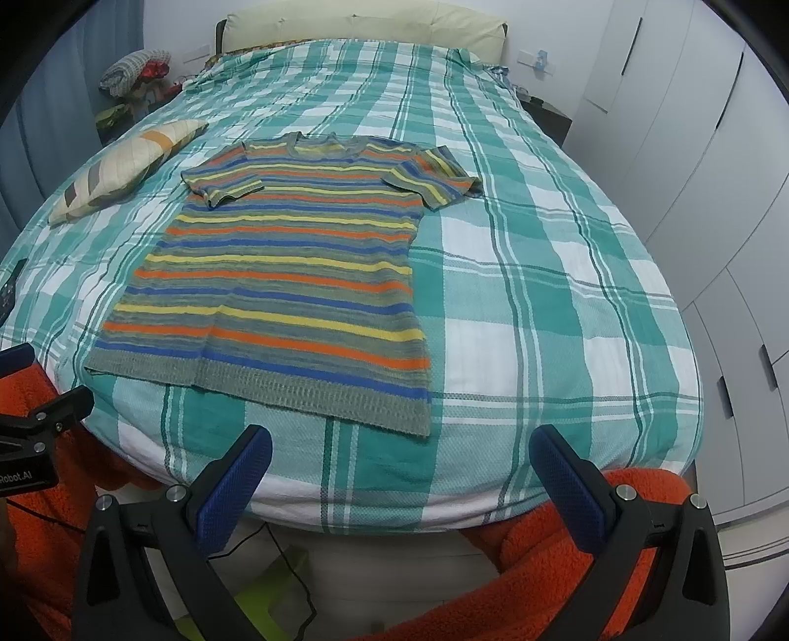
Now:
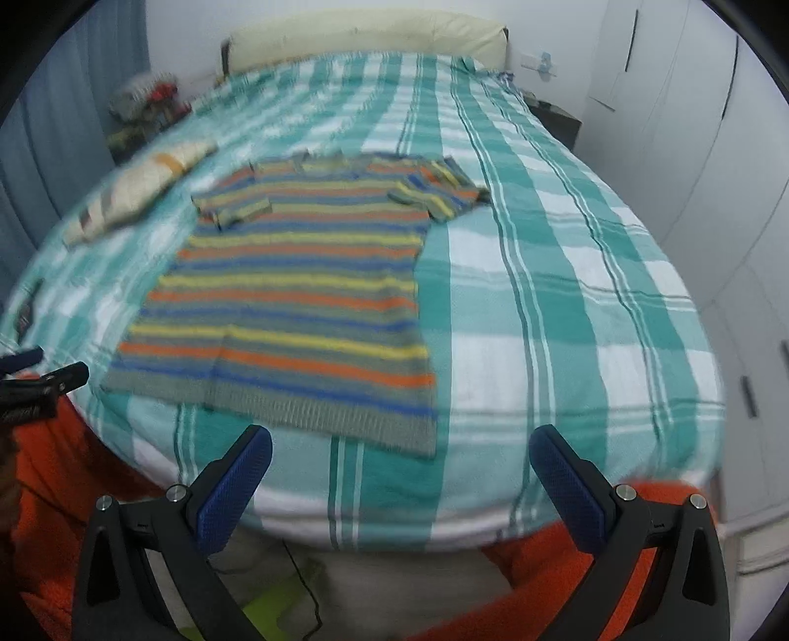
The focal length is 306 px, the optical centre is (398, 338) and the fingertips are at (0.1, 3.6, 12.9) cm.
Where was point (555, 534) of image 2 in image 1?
[544, 517]
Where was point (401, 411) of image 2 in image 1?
[397, 394]
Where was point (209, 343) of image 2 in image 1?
[200, 323]
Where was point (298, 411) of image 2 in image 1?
[293, 393]
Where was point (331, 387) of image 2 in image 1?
[326, 368]
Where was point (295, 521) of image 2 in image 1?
[286, 505]
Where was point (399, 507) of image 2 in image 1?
[391, 489]
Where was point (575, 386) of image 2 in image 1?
[563, 375]
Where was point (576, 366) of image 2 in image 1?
[563, 356]
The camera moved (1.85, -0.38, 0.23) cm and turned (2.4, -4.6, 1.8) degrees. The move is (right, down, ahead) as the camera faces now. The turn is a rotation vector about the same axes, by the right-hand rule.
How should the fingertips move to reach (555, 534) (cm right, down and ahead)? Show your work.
Same point in image 1: (544, 517)
Lens distortion: too large to triangulate
Depth: about 22.3 cm
Right of the camera: about 15.4 cm
Down from the camera: about 19.1 cm
From the fingertips = (right, down, depth) - fingertips = (15.4, 19.1, 22.3) - (0.1, 3.6, 12.9) = (15.3, 15.5, 9.4) cm
Between the fingers? no
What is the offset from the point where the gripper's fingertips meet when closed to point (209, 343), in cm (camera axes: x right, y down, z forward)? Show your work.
Same point in image 1: (200, 323)
Lens distortion: too large to triangulate
Depth: about 27.9 cm
Right of the camera: about -19.9 cm
Down from the camera: about 0.5 cm
From the fingertips = (right, down, depth) - fingertips = (-19.9, 0.5, 27.9) - (0.1, 3.6, 12.9) = (-20.0, -3.1, 15.0) cm
Between the fingers? no
